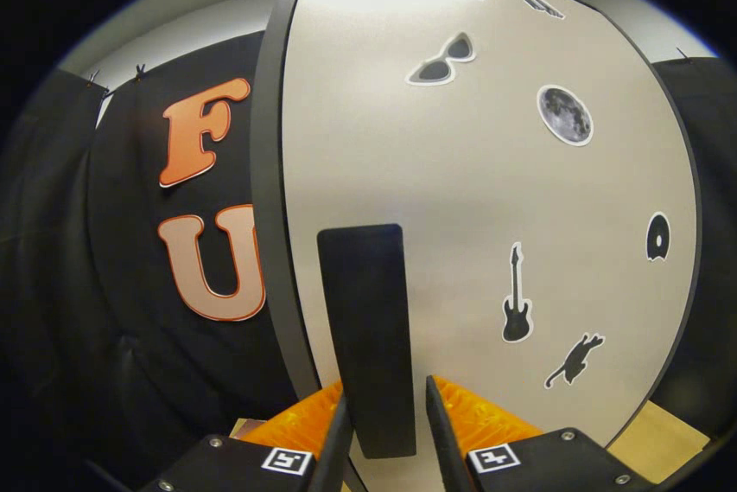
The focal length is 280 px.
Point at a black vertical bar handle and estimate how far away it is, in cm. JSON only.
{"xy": [363, 248], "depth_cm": 9.9}
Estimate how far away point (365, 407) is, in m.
0.11
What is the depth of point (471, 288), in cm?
14.3
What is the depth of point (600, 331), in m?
0.16
